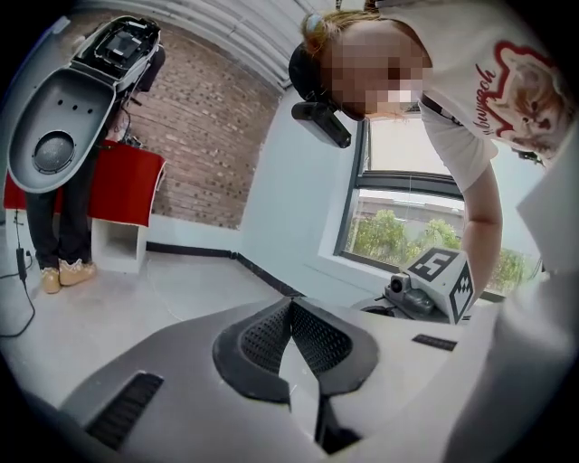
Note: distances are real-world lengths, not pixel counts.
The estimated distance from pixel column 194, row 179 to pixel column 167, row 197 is 32.8 centimetres.
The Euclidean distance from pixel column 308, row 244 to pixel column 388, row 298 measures 80.6 centimetres.
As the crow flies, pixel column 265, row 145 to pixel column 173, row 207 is 136.2 centimetres.
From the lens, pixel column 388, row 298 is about 14.2 centimetres away.
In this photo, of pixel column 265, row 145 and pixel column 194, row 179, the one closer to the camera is pixel column 194, row 179.
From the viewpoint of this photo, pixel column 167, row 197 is 103.7 centimetres away.
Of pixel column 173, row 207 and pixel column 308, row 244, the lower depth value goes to pixel column 308, row 244.
